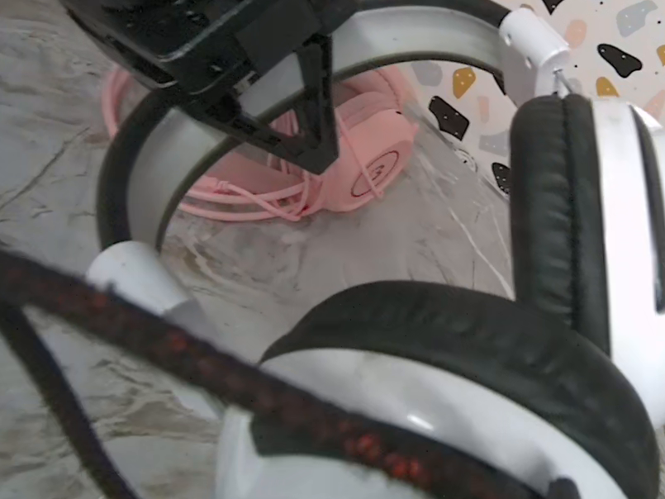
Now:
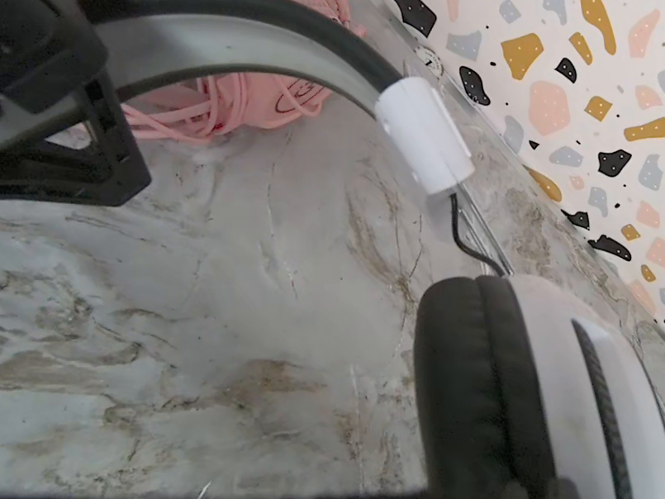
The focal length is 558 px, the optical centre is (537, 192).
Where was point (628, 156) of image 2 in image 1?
hidden
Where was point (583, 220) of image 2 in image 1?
hidden
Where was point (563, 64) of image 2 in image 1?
hidden
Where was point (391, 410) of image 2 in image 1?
hidden
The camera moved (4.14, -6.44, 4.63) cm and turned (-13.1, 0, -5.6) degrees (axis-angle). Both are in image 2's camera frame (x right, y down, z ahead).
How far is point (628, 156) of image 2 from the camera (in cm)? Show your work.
Same point in image 1: hidden, so can't triangulate
Depth ~ 61.4 cm
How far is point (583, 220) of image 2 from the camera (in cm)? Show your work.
Same point in image 1: hidden, so can't triangulate
Depth ~ 68.9 cm
